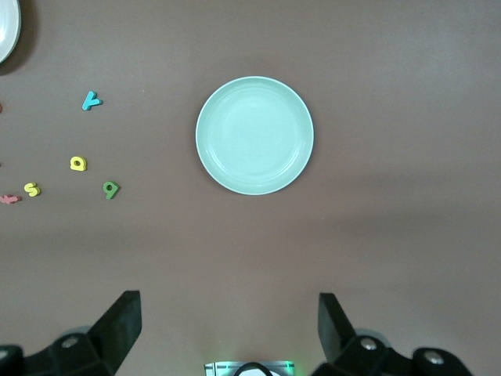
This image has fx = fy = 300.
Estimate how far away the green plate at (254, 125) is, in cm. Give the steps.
True size ≈ 19.7 cm
Edge pixels: (254, 77), (254, 194)
Size in the image = 194 − 77 = 117 px
Distance from the camera = focal length × true size ÷ size in the image = 300 × 19.7 ÷ 117 = 50.5 cm
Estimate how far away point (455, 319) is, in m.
0.63
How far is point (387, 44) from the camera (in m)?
0.49
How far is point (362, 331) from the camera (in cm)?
63.9
